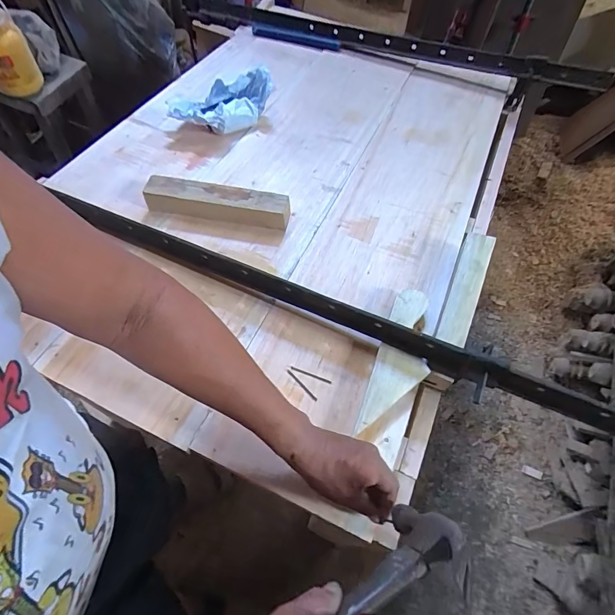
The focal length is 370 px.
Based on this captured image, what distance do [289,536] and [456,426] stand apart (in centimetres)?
64.4

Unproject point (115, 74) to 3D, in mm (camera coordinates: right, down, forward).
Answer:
(-846, -1025, 1646)

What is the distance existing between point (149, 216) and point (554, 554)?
134.8cm

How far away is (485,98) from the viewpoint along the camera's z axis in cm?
94.2

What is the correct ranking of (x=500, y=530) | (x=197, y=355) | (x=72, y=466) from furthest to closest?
(x=500, y=530)
(x=197, y=355)
(x=72, y=466)

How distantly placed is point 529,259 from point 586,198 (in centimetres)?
33.2

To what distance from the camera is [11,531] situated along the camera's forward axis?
0.219 meters

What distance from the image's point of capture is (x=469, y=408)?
1319 millimetres

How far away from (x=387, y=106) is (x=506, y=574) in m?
1.289

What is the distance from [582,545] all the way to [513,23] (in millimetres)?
1732

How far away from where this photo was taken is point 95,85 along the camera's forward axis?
67.34 inches

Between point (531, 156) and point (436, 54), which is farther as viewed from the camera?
point (531, 156)

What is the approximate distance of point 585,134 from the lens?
1.658m

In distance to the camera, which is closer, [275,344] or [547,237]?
[275,344]

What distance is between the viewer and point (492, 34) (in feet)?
4.961

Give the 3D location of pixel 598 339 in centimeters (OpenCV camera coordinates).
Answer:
(93.3, 10.2, 119.8)

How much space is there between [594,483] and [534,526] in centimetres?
21.0

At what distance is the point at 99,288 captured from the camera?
0.988 feet

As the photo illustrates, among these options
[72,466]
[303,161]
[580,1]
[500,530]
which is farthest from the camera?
[580,1]

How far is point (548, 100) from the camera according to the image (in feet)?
6.024

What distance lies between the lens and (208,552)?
102.2 centimetres

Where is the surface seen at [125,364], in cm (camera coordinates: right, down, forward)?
(-27.0, 8.4, 55.3)

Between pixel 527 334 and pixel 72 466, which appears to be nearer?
pixel 72 466
